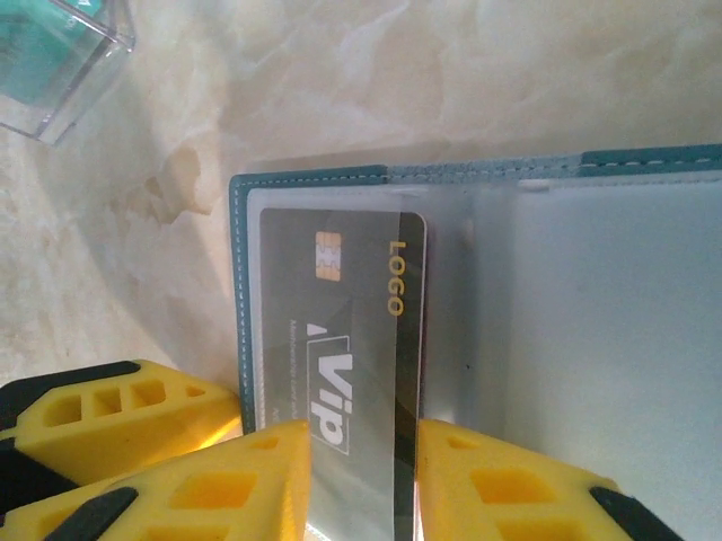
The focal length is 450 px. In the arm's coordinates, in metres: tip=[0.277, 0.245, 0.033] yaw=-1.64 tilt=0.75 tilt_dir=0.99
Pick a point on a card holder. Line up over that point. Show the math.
Card holder: at (572, 293)
Where the gripper would land: (380, 432)
Gap right in the picture: about 0.037 m
Gap up in the picture: about 0.034 m
Picture right, in the arm's axes = (cos(yaw), sin(yaw)) = (cos(-1.64), sin(-1.64)) = (-0.069, -0.998)
Picture up, in the arm's axes = (-sin(yaw), cos(yaw)) = (0.998, -0.069)
Move = gap right * picture right + gap up * picture up = 0.037 * (-0.069, -0.998) + 0.034 * (0.998, -0.069) = (0.031, -0.039) m
New position = tip + move = (0.277, 0.245) + (0.031, -0.039) = (0.308, 0.206) m
Distance to move = sqrt(0.031^2 + (-0.039)^2) = 0.050 m
Lined up to begin with (within 0.02 m)? 0.050 >= 0.02, so no
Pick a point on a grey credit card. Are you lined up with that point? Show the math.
Grey credit card: at (340, 355)
Where the gripper would land: (380, 432)
Gap right in the picture: about -0.012 m
Gap up in the picture: about 0.015 m
Picture right, in the arm's axes = (cos(yaw), sin(yaw)) = (cos(-1.64), sin(-1.64)) = (-0.069, -0.998)
Picture up, in the arm's axes = (-sin(yaw), cos(yaw)) = (0.998, -0.069)
Move = gap right * picture right + gap up * picture up = -0.012 * (-0.069, -0.998) + 0.015 * (0.998, -0.069) = (0.016, 0.011) m
New position = tip + move = (0.277, 0.245) + (0.016, 0.011) = (0.293, 0.256) m
Distance to move = sqrt(0.016^2 + 0.011^2) = 0.019 m
Lined up (within 0.02 m)? 0.019 < 0.02, so yes
